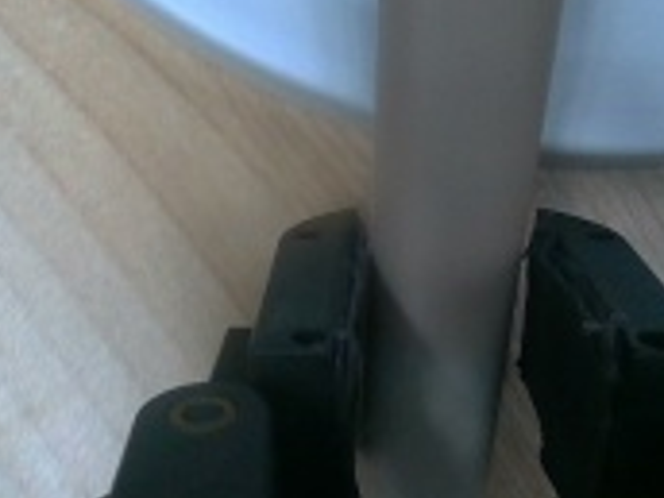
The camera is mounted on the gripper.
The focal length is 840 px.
Let me know the depth of the flat grey metal bar at <453, 171>. Reply in plain English.
It's roughly 0.078 meters from the lens.
Let me know the depth of the spot at pixel <303, 426>. Reply in plain English.
It's roughly 0.073 meters from the lens.
Let me know the depth of the spot at pixel <534, 90>. Reply in plain English.
It's roughly 0.076 meters from the lens.
Let me know the depth of the spot at pixel <588, 25>. Reply in plain English.
It's roughly 0.105 meters from the lens.
Let me know the depth of the spot at pixel <287, 86>. Reply in plain English.
It's roughly 0.104 meters from the lens.
